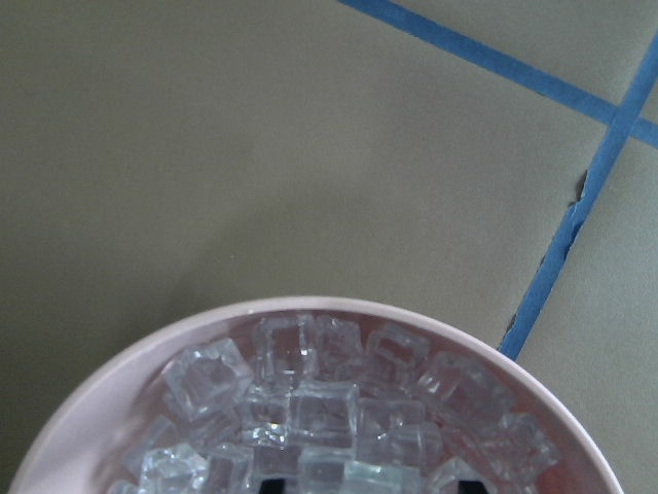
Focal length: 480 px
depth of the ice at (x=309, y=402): 18.3 cm
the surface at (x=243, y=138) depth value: 23.8 cm
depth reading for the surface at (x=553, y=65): 23.0 cm
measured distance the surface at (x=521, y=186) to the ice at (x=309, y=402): 14.4 cm
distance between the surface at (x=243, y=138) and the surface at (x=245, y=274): 6.8 cm
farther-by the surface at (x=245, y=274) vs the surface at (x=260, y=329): 5.5 cm
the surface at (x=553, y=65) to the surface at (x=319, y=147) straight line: 12.0 cm
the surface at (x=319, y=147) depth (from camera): 23.6 cm
